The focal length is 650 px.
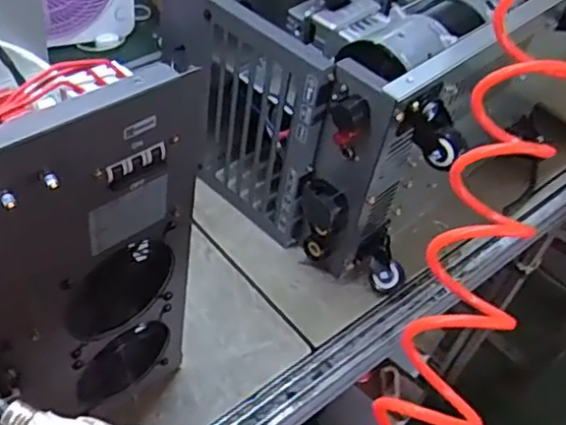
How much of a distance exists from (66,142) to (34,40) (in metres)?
0.304

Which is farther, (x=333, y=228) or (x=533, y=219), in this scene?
(x=533, y=219)

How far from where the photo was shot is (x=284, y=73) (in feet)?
2.569

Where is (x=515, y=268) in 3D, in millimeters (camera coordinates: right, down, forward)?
(486, 116, 1399)

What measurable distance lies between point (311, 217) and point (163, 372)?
27.8 centimetres

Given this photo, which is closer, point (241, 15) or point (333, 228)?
point (241, 15)

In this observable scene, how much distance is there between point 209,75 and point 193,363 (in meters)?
0.393

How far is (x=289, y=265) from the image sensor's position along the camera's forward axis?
0.938 meters

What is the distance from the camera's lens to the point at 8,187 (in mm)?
405

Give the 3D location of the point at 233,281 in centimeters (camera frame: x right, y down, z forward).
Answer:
(-7.0, 9.7, 90.4)

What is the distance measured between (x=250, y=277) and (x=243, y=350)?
0.390ft

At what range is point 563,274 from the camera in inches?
89.44

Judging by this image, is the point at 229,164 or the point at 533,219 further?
the point at 533,219

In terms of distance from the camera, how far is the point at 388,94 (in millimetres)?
705

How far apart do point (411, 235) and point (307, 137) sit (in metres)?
0.331

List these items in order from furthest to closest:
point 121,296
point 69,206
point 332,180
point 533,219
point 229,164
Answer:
point 533,219, point 229,164, point 332,180, point 121,296, point 69,206

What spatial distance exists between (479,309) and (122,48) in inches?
38.82

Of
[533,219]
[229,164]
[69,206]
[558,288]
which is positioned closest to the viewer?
[69,206]

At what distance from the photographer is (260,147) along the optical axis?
894 millimetres

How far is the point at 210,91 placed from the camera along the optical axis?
0.908 m

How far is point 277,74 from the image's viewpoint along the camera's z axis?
2.610ft

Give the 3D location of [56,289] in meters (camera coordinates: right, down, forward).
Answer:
(-0.184, 0.063, 0.513)

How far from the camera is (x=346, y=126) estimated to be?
0.737 metres
